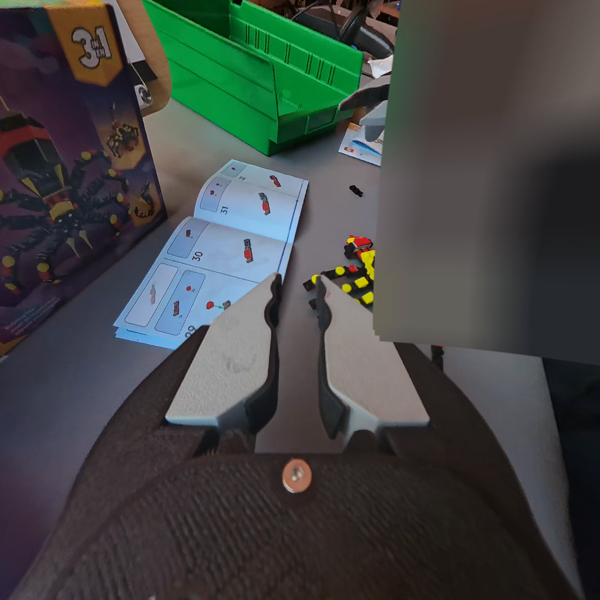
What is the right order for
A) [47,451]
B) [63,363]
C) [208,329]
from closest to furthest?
1. [208,329]
2. [47,451]
3. [63,363]

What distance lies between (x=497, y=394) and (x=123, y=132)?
0.34m

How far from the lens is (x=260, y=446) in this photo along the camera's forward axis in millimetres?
154

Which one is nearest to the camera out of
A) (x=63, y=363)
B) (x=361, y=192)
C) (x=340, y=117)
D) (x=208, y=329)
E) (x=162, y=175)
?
(x=208, y=329)

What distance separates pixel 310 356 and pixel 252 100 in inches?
12.25

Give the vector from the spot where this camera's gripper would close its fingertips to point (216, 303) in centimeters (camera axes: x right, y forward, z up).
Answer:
(-6.5, 4.3, -1.8)

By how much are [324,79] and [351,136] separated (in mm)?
98

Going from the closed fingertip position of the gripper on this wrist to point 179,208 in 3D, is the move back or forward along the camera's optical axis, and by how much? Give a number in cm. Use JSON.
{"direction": "forward", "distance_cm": 10.5}

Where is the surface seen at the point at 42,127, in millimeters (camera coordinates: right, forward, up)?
(-129, 126, 86)

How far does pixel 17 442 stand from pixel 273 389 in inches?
6.24

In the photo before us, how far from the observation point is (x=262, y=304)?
106mm

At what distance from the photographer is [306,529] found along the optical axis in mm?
43

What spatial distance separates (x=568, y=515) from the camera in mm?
167

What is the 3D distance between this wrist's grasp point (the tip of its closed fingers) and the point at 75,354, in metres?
0.15

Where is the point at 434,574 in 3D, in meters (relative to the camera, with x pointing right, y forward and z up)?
(0.021, 0.039, -0.042)

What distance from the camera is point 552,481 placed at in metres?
0.18

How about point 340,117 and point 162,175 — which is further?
point 340,117

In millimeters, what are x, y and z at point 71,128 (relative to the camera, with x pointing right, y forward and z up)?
(-125, 137, 94)

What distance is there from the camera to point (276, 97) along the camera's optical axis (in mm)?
282

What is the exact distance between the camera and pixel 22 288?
146 millimetres

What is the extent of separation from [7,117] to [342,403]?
185 millimetres

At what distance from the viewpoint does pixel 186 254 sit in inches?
8.30

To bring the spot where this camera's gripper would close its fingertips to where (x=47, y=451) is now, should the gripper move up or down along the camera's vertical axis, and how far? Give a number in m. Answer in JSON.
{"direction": "down", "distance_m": 0.095}

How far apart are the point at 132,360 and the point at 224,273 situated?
0.09 metres

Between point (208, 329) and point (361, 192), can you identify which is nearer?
point (208, 329)

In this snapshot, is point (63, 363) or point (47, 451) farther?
point (63, 363)

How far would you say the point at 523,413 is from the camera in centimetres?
20.3
